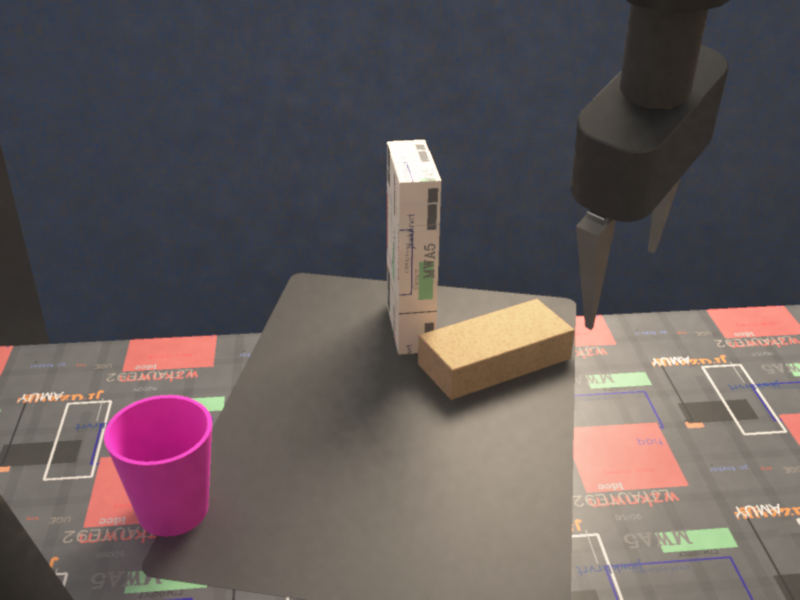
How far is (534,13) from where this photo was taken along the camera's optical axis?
1.10 meters

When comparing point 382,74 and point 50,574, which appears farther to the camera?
point 382,74

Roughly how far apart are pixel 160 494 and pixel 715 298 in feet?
3.17

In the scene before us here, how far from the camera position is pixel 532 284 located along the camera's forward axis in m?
1.31

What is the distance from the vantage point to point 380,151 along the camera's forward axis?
1.18 metres

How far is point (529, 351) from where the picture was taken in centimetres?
82.8

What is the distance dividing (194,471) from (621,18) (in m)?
0.78

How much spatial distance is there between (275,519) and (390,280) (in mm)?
284

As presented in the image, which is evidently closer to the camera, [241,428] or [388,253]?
[241,428]

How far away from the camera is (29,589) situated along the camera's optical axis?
0.16 meters

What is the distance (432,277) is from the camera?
0.82m

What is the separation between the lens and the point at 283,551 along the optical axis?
664 mm

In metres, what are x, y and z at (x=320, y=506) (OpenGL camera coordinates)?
(-0.061, -0.158, -0.701)

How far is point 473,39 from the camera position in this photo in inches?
43.75

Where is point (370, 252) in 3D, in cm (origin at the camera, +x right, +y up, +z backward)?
(-4.0, 6.5, -125.8)

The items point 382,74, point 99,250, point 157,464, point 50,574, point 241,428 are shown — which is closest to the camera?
point 50,574

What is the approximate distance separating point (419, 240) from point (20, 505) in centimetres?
38.5
